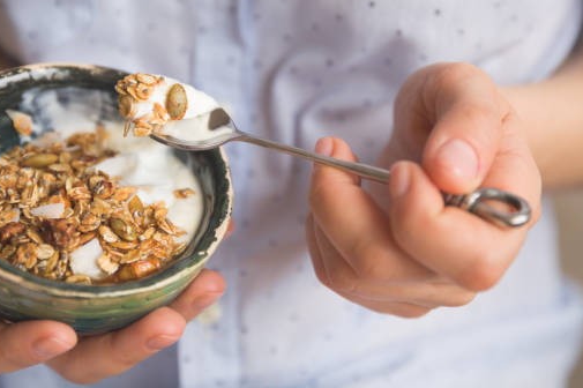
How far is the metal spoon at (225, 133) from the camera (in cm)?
33.5
